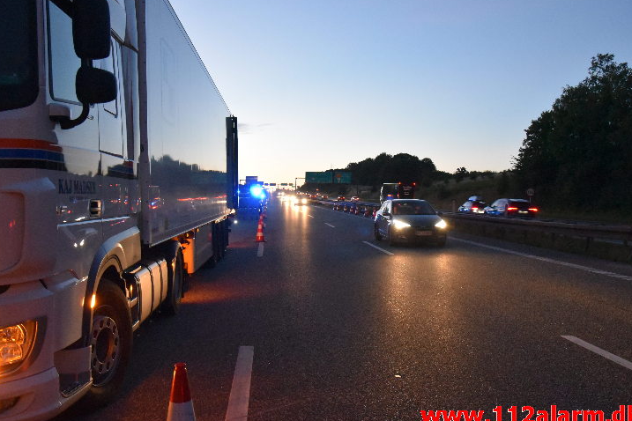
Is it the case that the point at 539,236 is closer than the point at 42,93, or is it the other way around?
the point at 42,93

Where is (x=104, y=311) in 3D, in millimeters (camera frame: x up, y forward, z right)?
(-807, 4774, -1692)

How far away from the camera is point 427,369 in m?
5.52

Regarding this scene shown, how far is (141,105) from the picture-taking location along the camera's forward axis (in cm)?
610

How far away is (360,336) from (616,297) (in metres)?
4.81

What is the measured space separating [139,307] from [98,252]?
146 cm

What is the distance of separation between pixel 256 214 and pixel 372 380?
3764 centimetres

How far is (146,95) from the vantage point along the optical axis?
6162 mm

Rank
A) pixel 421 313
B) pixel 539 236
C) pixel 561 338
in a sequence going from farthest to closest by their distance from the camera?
pixel 539 236 → pixel 421 313 → pixel 561 338

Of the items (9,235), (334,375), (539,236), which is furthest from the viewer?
(539,236)

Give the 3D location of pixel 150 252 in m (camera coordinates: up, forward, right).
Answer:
(-0.50, 7.08, -1.96)

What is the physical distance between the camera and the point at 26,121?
360 cm

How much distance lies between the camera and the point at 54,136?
3.81 metres

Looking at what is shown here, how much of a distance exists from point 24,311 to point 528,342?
512cm

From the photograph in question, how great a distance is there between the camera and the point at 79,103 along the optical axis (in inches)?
168

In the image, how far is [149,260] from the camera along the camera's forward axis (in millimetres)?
6829

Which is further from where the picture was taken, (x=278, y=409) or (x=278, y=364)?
(x=278, y=364)

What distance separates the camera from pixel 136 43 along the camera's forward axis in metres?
6.07

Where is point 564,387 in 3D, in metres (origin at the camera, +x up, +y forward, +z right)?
(-1.48, 5.00, 2.09)

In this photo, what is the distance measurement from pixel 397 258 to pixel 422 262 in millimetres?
969

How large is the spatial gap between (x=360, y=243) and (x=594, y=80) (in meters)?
44.2

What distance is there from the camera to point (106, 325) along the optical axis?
473 cm

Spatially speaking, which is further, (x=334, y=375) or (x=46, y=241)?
(x=334, y=375)
